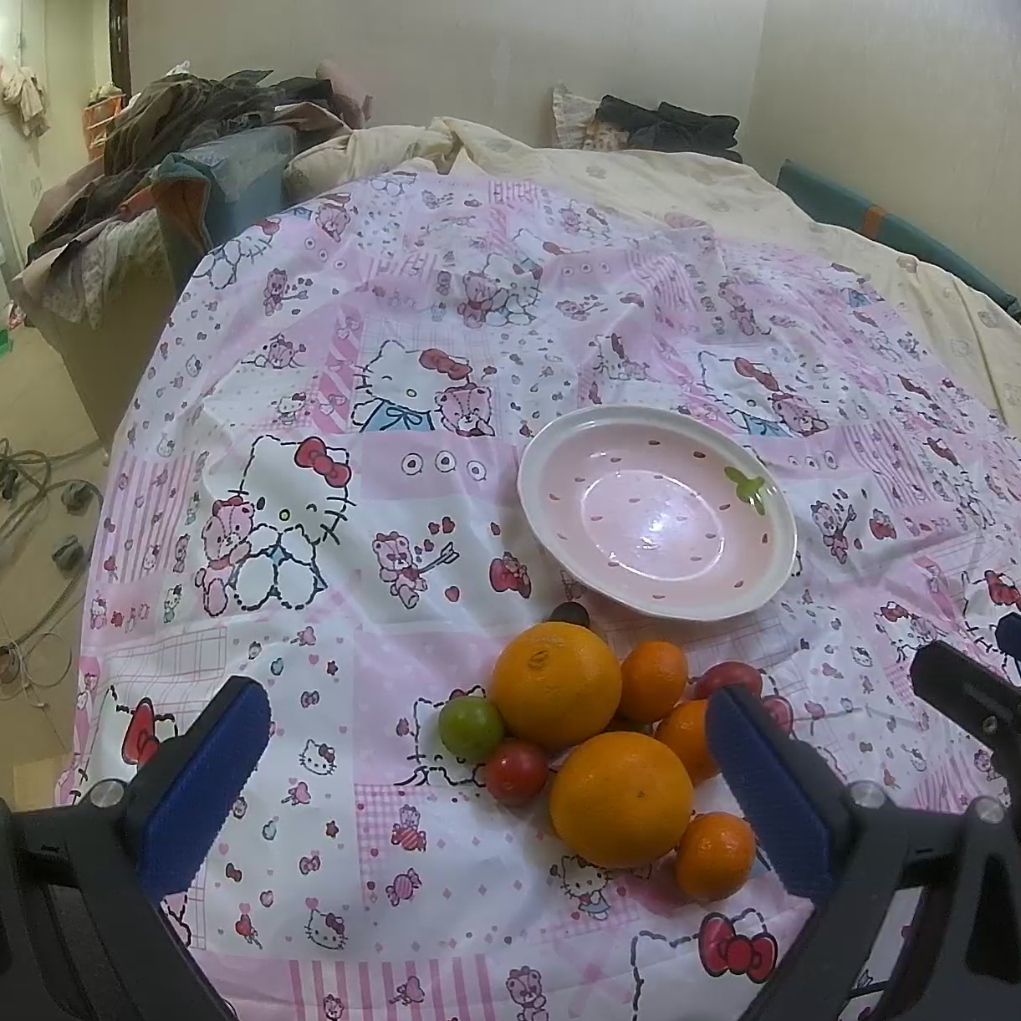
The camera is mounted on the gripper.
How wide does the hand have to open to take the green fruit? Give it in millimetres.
31 mm
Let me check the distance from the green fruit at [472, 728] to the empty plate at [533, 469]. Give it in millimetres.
186 mm
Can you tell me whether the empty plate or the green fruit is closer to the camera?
the green fruit
